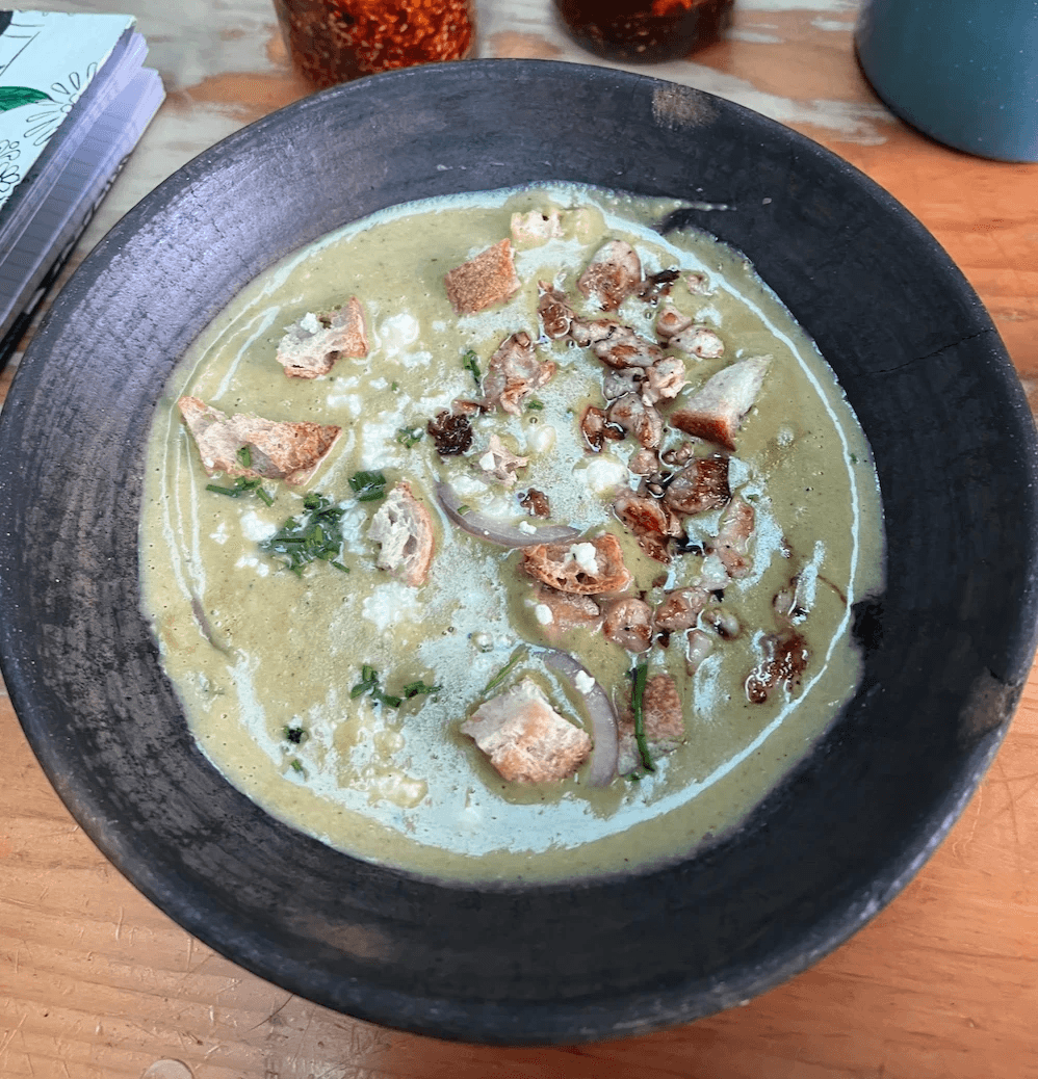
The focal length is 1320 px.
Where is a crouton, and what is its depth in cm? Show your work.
Position in the image: (259, 443)
Endpoints: (188, 429), (325, 455)
Size in the image = sqrt((325 - 188)^2 + (455 - 429)^2) = 139 px
Actual size: about 3.3 cm
Depth = focal length * actual size / size in the image = 1320 * 3.3 / 139 = 31.3 cm
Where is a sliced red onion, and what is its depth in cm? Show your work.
Position in the image: (498, 526)
Endpoints: (440, 504), (575, 537)
Size in the image = sqrt((575 - 440)^2 + (537 - 504)^2) = 139 px
Actual size: about 3.3 cm
Depth = focal length * actual size / size in the image = 1320 * 3.3 / 139 = 31.3 cm
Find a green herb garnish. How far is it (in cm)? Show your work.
Position in the image: (640, 715)
Endpoints: (639, 663), (646, 770)
Size in the image = sqrt((646 - 639)^2 + (770 - 663)^2) = 107 px
Actual size: about 2.4 cm
Depth = focal length * actual size / size in the image = 1320 * 2.4 / 107 = 29.6 cm
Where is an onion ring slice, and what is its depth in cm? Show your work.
Position in the image: (596, 716)
Endpoints: (567, 652), (614, 778)
Size in the image = sqrt((614 - 567)^2 + (778 - 652)^2) = 134 px
Actual size: about 3.0 cm
Depth = focal length * actual size / size in the image = 1320 * 3.0 / 134 = 29.6 cm
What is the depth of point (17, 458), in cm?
29.5
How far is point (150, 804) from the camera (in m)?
0.28
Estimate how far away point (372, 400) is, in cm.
33.0
